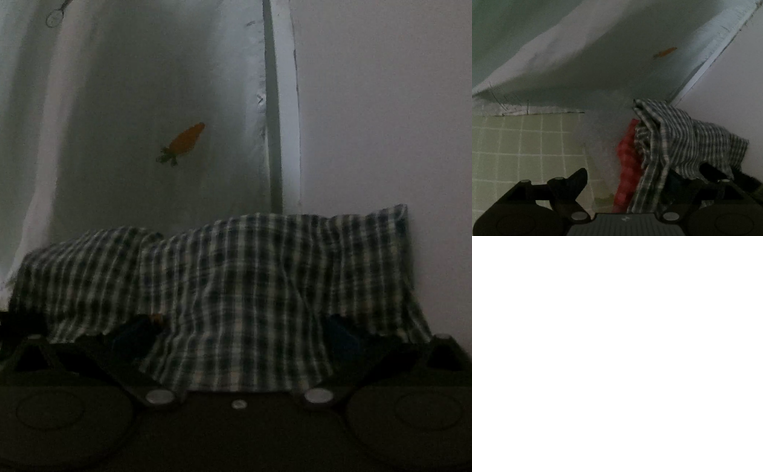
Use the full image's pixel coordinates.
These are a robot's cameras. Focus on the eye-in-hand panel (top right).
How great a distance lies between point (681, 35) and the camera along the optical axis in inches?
11.83

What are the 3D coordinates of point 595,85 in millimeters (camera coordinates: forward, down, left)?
(335, -72, 49)

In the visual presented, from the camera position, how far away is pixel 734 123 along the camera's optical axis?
0.821 feet

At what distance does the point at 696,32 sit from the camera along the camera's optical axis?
0.300 m

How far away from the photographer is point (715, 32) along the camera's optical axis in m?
0.277

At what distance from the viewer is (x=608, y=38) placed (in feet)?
0.870

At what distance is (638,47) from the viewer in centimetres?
29.8

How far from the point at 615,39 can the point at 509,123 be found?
0.257 meters

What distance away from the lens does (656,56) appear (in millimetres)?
328

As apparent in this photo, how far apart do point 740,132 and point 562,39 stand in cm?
37.1

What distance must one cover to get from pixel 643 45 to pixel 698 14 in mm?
154

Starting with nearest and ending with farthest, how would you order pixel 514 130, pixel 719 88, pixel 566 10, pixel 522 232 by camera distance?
pixel 522 232 < pixel 566 10 < pixel 514 130 < pixel 719 88

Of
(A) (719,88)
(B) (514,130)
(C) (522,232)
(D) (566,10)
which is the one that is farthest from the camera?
(A) (719,88)

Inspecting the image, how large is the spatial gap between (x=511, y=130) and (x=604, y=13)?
26.2 centimetres

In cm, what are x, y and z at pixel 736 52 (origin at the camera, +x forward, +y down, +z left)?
(25.2, -15.9, -26.4)

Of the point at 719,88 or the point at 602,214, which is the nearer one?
the point at 602,214

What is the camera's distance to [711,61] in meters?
0.309

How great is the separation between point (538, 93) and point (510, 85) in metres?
0.064

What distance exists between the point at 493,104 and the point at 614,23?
0.275m

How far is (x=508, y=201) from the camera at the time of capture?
0.195 feet

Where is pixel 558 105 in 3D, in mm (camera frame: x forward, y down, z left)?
(322, -30, 128)

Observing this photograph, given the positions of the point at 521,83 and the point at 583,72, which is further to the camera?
the point at 583,72

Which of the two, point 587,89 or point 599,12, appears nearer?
point 599,12
